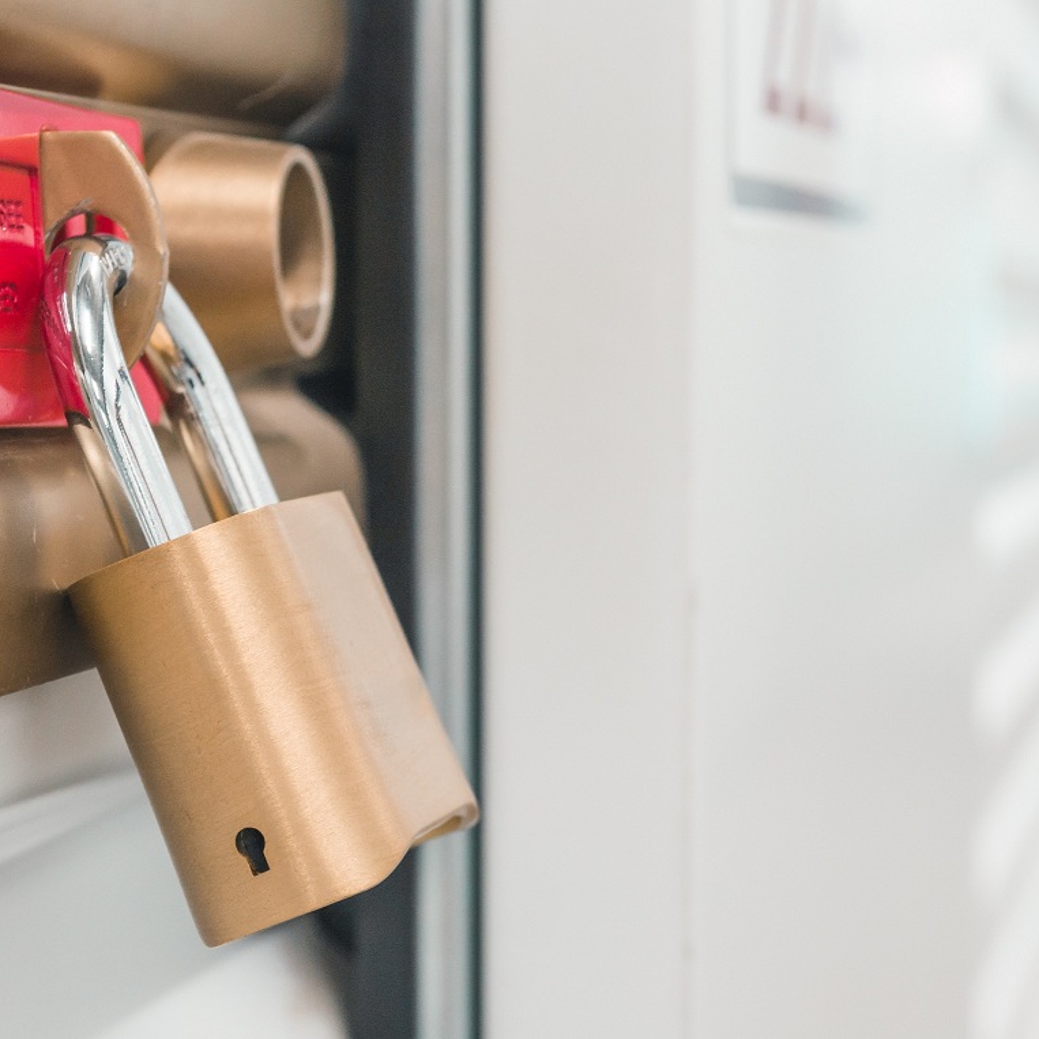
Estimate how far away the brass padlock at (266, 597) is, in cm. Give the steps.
Edges: (96, 238), (348, 899)
True span: about 14.8 cm
Span in pixels = sqrt((348 - 96)^2 + (899 - 238)^2) = 707 px
Focal length: about 1270 px
Distance = focal length * true span / span in pixels = 1270 * 14.8 / 707 = 26.6 cm
